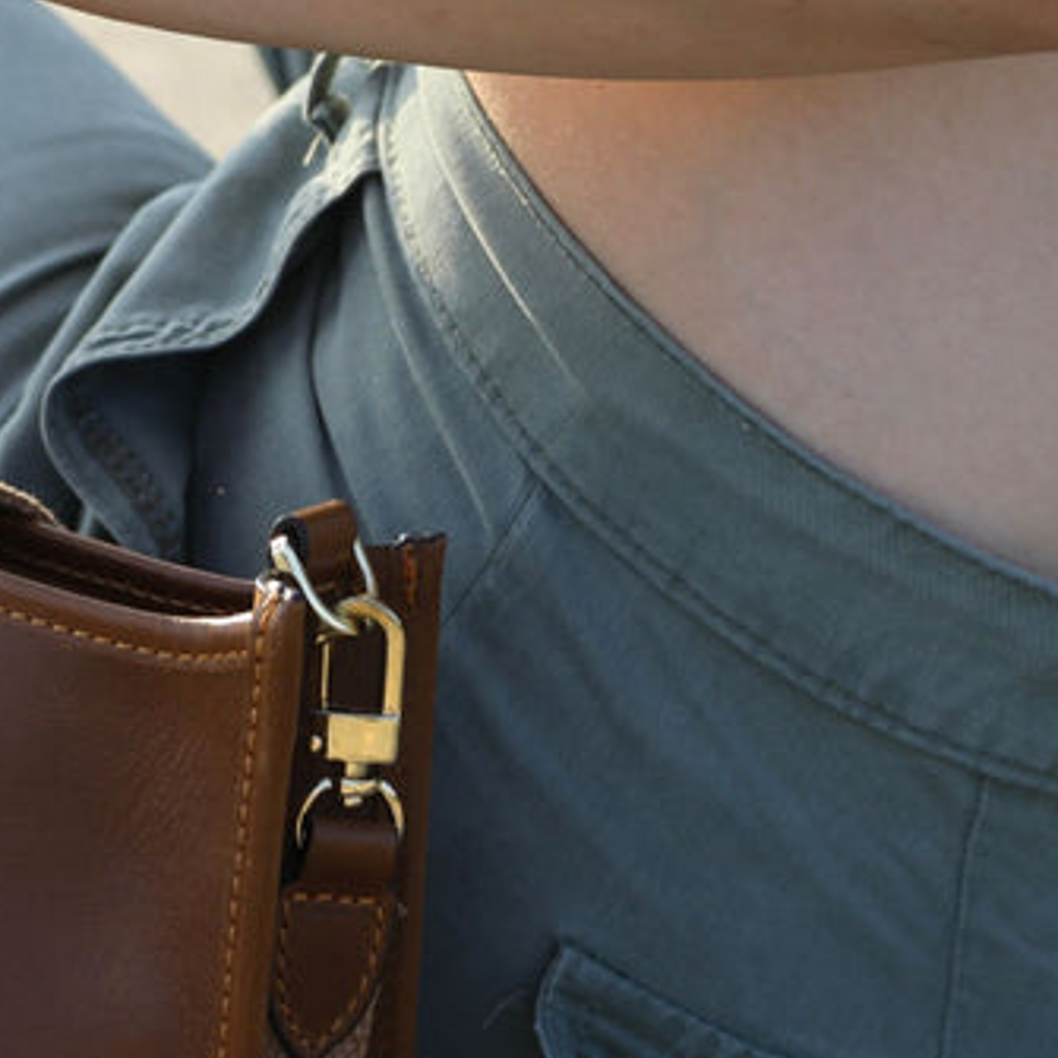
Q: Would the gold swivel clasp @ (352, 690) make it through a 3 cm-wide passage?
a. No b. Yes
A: b
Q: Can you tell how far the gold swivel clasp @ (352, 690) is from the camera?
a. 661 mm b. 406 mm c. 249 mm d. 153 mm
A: a
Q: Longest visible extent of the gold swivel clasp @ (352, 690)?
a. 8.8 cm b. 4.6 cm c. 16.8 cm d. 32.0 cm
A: b
